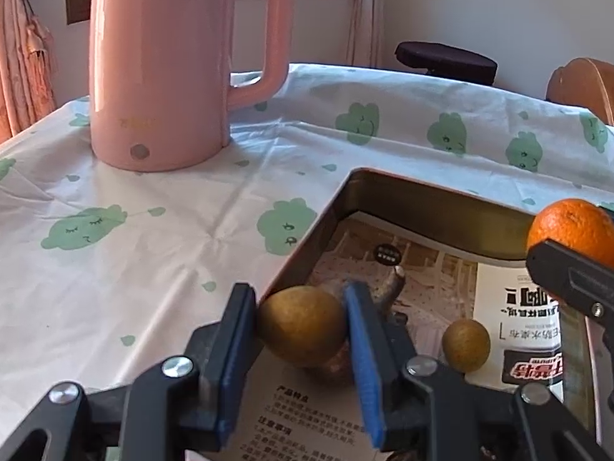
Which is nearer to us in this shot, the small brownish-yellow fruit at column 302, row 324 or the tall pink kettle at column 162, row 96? the small brownish-yellow fruit
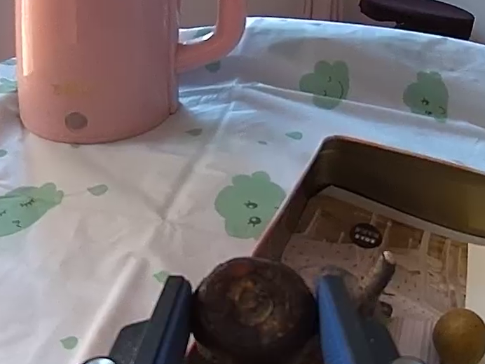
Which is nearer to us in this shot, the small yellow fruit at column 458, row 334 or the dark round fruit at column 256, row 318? the dark round fruit
